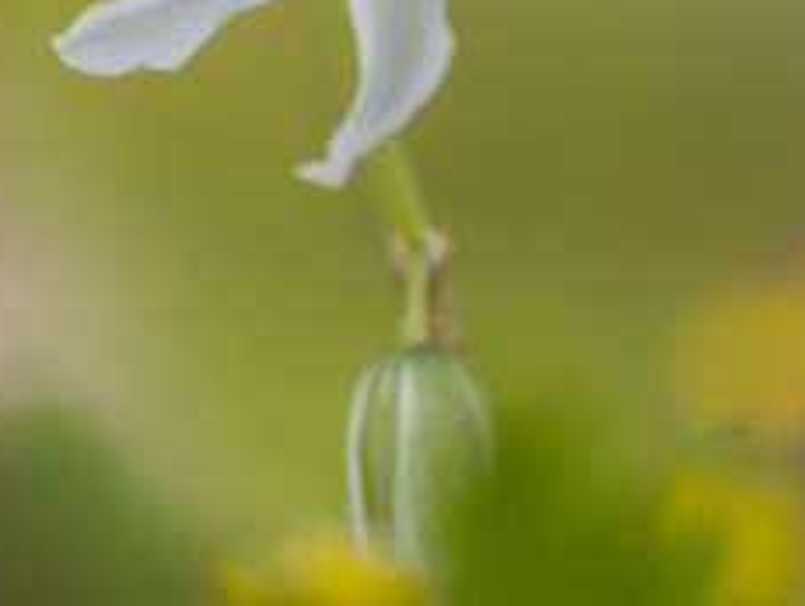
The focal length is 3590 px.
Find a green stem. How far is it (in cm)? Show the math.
Pixel: (411, 243)
Edges: (386, 145), (439, 341)
Apparent span = √((439 - 386)² + (341 - 145)²) = 203 px
Physical span ≈ 1.4 cm
Distance from the camera = focal length × physical span / apparent span = 3590 × 1.4 / 203 = 24.8 cm
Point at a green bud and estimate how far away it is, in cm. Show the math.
Pixel: (414, 450)
Edges: (393, 558), (435, 345)
Apparent span = √((435 - 393)² + (558 - 345)²) = 217 px
Physical span ≈ 1.4 cm
Distance from the camera = focal length × physical span / apparent span = 3590 × 1.4 / 217 = 23.2 cm
